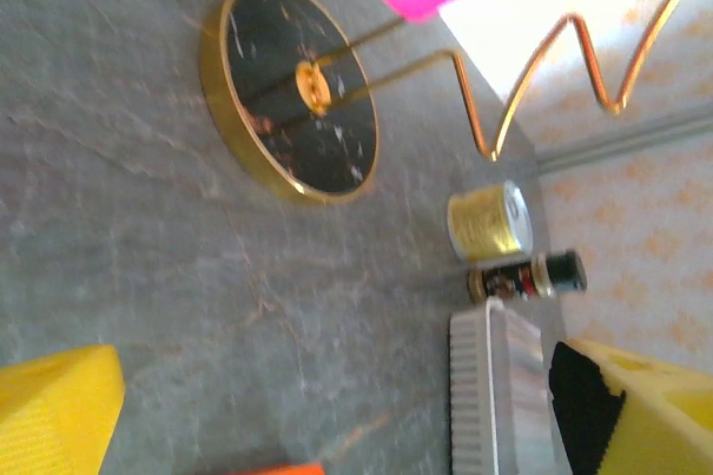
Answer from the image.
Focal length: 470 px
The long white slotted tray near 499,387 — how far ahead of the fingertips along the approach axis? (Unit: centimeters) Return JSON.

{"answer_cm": 19}

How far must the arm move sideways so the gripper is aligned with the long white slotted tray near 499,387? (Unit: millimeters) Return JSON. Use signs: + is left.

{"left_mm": -129}

